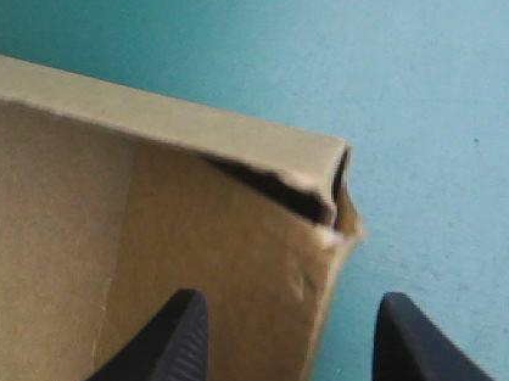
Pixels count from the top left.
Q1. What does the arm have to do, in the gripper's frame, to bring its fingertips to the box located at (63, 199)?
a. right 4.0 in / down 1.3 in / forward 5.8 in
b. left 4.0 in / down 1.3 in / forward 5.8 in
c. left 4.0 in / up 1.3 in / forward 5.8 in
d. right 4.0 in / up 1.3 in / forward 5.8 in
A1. b.

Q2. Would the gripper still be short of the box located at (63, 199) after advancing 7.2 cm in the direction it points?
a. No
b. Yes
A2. b.

